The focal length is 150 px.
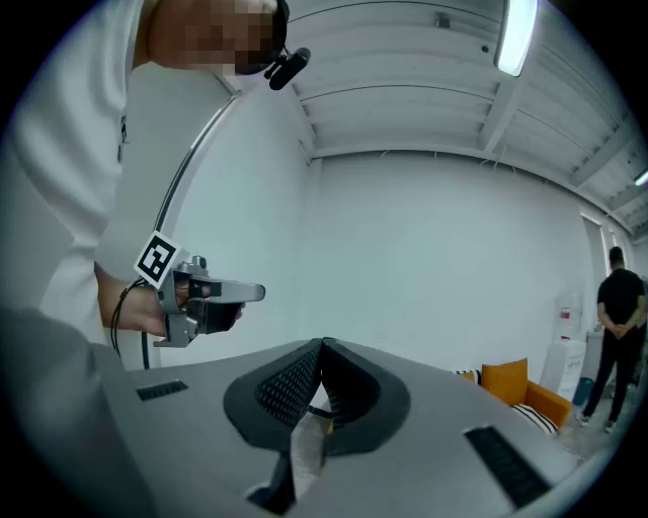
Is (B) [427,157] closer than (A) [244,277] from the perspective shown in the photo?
No

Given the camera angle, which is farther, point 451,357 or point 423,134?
point 423,134

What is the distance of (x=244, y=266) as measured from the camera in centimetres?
99.0

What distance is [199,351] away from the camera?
0.638m

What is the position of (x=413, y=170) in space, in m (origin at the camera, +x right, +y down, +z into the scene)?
(1.059, -1.022, 1.532)

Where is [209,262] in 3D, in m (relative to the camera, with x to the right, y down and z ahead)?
(-0.659, 0.036, 0.752)

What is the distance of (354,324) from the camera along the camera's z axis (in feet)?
4.347

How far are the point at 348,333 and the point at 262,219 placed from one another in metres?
1.248

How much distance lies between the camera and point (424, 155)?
5.062 feet

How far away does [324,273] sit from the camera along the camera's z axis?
1512mm

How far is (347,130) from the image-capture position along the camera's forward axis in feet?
5.186

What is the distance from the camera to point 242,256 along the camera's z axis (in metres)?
0.974

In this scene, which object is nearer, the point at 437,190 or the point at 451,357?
the point at 451,357

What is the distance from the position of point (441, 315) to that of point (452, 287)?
274 mm

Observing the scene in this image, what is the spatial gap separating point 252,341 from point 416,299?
1423 millimetres

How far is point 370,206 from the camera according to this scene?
61.34 inches

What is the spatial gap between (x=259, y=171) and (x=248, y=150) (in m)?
0.188

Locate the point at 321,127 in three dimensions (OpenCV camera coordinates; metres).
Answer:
(-0.039, -1.618, 1.595)

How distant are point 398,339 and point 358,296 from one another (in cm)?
53.4

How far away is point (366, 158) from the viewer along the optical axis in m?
1.725

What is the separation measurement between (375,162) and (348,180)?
43.2 centimetres
